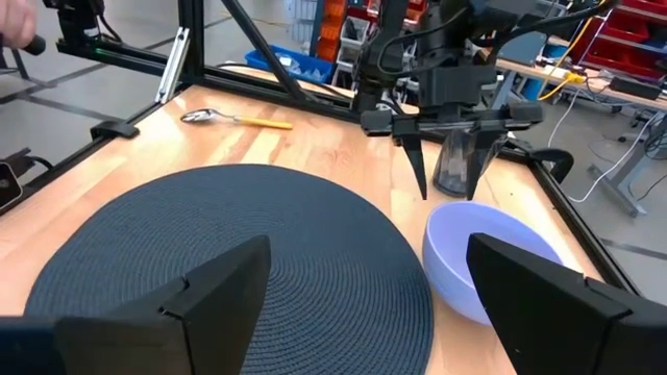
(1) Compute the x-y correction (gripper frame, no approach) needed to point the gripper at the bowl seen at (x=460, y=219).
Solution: 13.9 centimeters to the right, 11.9 centimeters down
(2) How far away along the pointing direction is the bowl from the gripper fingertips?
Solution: 27.1 centimeters
